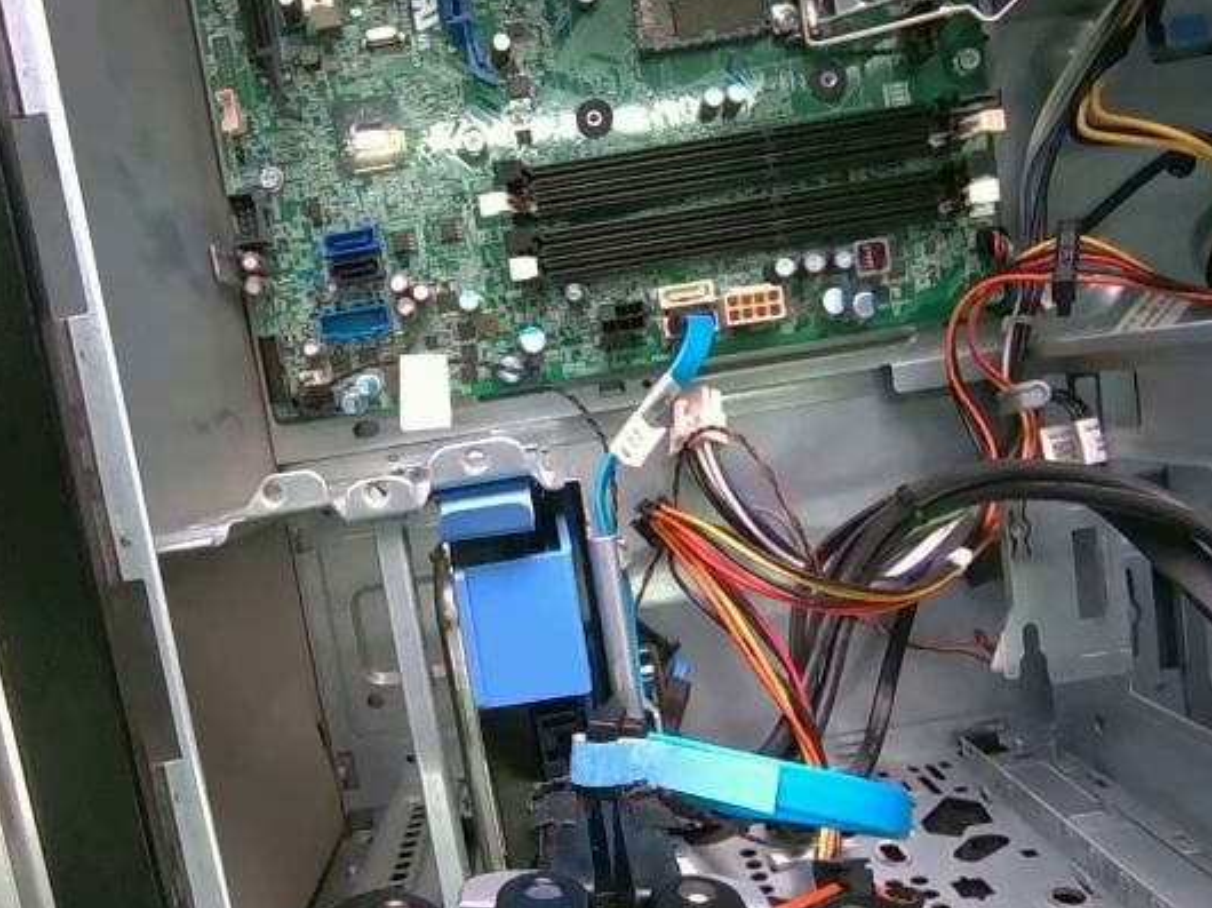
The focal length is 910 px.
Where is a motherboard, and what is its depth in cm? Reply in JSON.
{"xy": [506, 156], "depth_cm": 30.0}
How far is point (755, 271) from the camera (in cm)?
29.9
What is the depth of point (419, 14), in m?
0.296
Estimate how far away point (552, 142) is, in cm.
29.9
